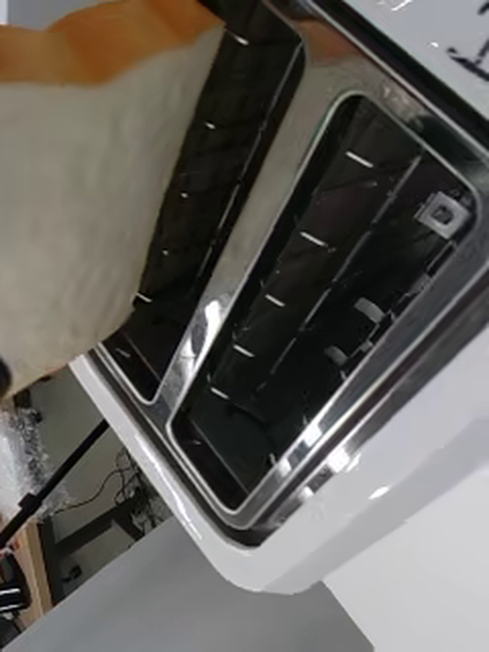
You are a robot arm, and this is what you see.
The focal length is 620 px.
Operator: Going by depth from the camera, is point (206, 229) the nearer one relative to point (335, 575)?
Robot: Yes.
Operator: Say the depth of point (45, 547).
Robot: About 199.5 cm.
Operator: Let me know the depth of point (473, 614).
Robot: About 47.7 cm.
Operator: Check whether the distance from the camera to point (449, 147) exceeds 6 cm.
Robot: Yes.
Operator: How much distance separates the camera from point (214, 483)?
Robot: About 21.1 cm.
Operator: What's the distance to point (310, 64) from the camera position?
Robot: About 12.8 cm.
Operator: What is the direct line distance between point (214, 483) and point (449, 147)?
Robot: About 13.9 cm.
